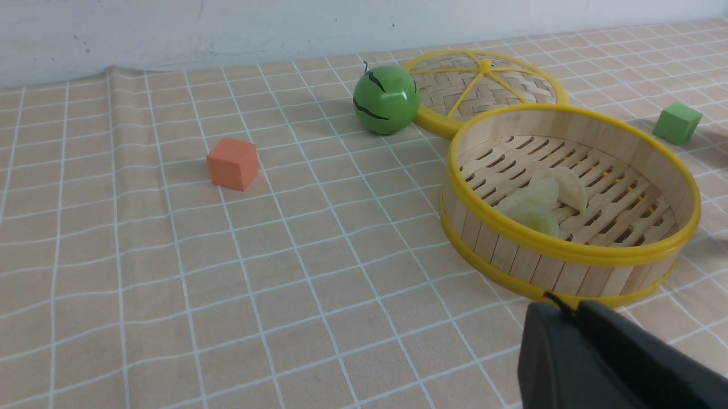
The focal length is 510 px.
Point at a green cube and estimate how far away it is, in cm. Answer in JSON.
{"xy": [677, 123], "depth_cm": 61.0}
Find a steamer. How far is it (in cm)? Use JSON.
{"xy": [569, 250], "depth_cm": 38.6}
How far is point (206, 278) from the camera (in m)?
0.426
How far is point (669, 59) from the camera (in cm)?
83.7
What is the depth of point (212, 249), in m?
0.451
